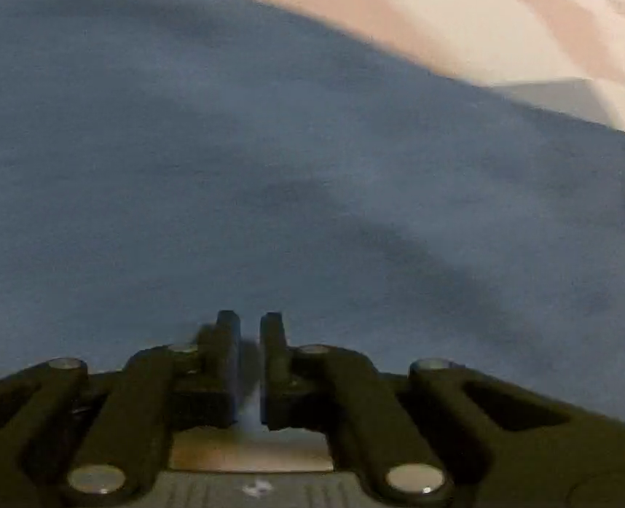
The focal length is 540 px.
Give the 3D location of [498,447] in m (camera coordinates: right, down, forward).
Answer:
(0.026, 0.028, 0.070)

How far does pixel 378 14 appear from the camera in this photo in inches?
10.25

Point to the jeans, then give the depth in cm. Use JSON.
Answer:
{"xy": [194, 149], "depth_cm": 17.7}

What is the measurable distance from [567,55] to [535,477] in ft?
1.238

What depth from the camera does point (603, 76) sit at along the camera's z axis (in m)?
0.379

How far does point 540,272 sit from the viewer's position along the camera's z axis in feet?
0.829

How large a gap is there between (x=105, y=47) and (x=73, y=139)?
0.123 ft

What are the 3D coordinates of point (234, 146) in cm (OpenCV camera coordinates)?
(-2.7, -3.7, 18.3)

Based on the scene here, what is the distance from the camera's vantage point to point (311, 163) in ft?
0.644

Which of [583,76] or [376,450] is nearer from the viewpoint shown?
[376,450]

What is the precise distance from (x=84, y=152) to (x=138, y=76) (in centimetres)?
3.4

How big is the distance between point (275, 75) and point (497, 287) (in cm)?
13.2

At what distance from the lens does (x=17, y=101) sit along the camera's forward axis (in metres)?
0.152

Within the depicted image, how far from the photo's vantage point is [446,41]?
283 mm

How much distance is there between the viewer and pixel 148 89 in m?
0.173

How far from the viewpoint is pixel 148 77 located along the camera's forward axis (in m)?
0.175

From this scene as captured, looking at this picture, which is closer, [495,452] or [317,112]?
[495,452]

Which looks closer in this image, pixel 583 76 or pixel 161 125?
pixel 161 125
